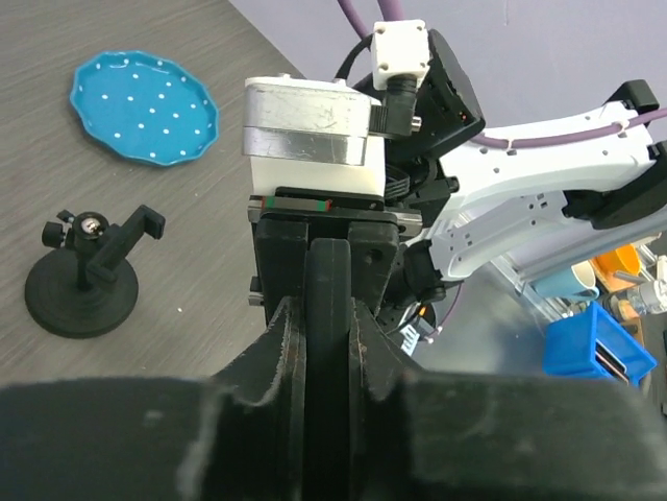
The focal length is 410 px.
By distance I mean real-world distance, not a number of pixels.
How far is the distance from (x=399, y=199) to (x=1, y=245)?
17.43 inches

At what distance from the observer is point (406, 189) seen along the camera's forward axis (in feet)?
0.914

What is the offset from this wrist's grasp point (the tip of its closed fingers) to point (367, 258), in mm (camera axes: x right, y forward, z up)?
(17, 26, 16)

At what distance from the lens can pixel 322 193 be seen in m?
0.182

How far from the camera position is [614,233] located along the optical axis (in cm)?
74.7

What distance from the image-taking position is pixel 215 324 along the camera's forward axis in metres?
0.532

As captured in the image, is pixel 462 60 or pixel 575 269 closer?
pixel 462 60

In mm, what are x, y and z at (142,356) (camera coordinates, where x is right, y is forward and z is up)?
(-224, 474, -121)

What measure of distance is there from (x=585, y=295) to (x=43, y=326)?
0.978 meters

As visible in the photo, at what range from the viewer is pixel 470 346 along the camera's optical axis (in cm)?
75.4

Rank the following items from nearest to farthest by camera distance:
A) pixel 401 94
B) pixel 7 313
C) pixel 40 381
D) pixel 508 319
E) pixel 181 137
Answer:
pixel 40 381 < pixel 401 94 < pixel 7 313 < pixel 181 137 < pixel 508 319

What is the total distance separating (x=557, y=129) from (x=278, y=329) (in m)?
0.313

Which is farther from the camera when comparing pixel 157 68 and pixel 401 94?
pixel 157 68

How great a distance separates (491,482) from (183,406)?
0.024m

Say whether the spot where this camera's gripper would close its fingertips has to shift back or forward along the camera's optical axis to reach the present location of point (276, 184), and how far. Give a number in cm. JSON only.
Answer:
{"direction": "forward", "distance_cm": 3.2}

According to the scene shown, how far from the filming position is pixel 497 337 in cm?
80.0

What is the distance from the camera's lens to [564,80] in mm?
645

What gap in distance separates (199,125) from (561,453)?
67.4 cm

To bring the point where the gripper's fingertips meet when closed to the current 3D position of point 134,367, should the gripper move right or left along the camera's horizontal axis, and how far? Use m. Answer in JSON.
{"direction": "left", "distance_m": 0.226}

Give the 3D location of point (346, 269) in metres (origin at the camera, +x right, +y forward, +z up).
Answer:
(0.003, 0.115, -0.005)

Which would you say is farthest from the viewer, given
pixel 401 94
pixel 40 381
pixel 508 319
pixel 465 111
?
pixel 508 319

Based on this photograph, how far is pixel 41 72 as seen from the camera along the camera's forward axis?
1.785 feet

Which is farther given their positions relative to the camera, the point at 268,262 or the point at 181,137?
the point at 181,137

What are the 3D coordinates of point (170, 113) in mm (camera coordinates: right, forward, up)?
(-247, 612, 210)

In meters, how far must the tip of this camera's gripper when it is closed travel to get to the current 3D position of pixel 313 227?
0.042

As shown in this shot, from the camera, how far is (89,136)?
0.544 meters

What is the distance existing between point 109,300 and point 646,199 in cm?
55.3
